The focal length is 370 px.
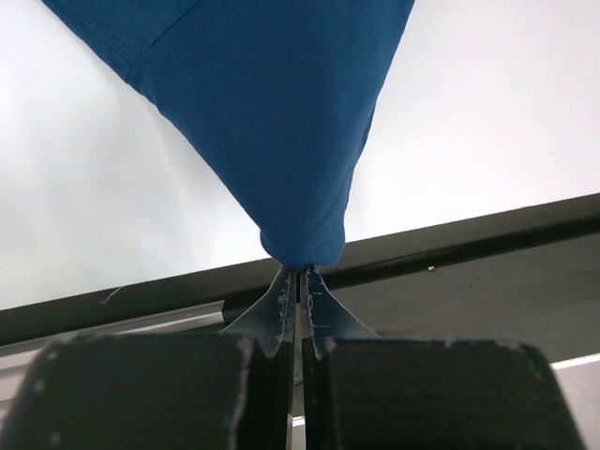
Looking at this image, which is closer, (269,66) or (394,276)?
(269,66)

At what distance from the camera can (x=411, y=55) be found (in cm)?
24.9

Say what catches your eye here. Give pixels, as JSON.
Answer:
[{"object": "navy cloth", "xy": [272, 122]}]

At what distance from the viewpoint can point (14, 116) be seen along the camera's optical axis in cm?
24.4

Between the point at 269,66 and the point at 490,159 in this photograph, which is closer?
the point at 269,66

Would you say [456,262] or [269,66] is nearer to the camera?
[269,66]

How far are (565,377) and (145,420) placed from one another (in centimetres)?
41.6

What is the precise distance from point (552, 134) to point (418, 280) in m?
0.150

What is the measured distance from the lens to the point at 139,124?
249 mm

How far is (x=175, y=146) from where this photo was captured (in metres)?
0.255

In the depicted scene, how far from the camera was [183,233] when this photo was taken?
272 mm

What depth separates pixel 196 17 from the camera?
0.218 metres

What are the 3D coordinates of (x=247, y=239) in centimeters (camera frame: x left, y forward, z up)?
(4.0, 27.7, -1.1)

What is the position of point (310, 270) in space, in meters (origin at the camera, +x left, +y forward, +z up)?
(-0.004, 0.133, -0.016)

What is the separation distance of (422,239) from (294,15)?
0.185 meters

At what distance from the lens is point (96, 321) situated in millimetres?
294

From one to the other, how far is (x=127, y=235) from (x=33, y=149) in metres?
0.085

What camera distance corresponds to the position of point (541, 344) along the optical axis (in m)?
0.317
